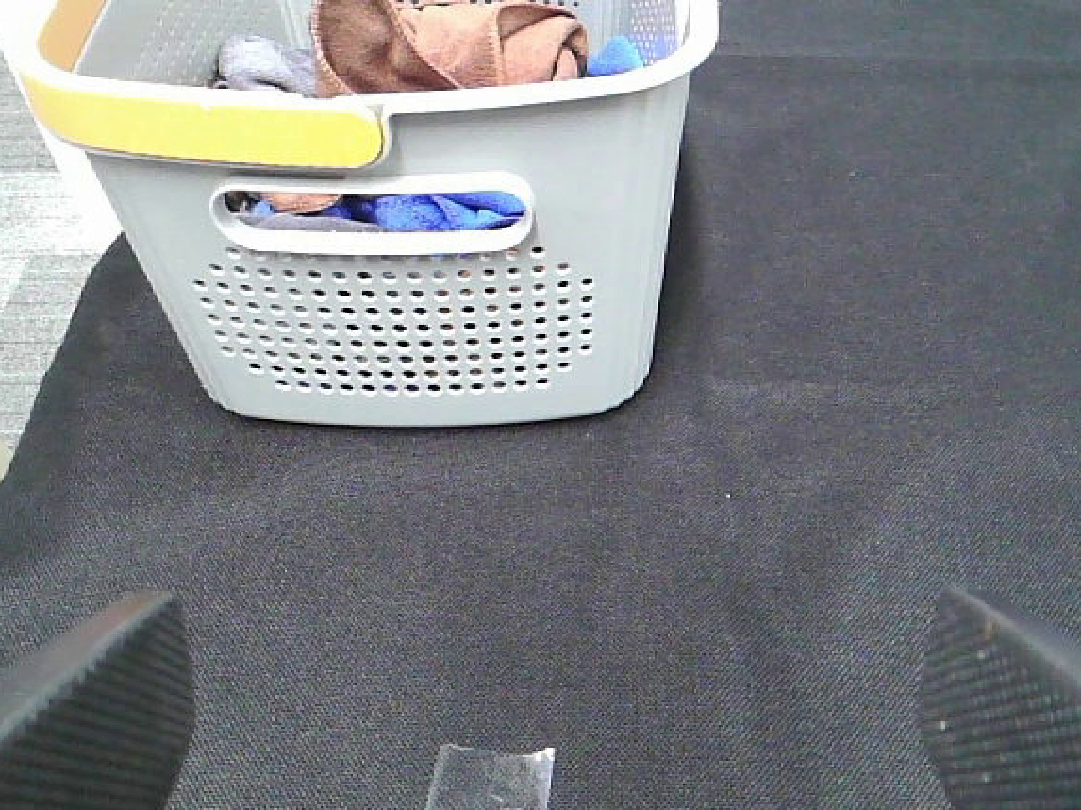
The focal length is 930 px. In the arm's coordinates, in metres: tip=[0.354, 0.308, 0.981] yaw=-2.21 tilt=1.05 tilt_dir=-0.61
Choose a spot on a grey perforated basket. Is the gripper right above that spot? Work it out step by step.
Grey perforated basket: at (414, 321)
Where the gripper would land: below the picture
Offset right in the picture ≈ -0.067 m
Offset up in the picture ≈ 0.238 m
Picture right, in the arm's axes = (cos(yaw), sin(yaw)) = (cos(-2.21), sin(-2.21)) = (-0.597, -0.803)
Picture up, in the arm's axes = (-sin(yaw), cos(yaw)) = (0.803, -0.597)
Move = offset right * picture right + offset up * picture up = -0.067 * (-0.597, -0.803) + 0.238 * (0.803, -0.597) = (0.231, -0.088) m
Target = tip + move = (0.354, 0.308) + (0.231, -0.088) = (0.585, 0.220) m
Length of the move = sqrt(0.231^2 + (-0.088)^2) = 0.247 m
Lined up (within 0.02 m)? 0.247 >= 0.02, so no
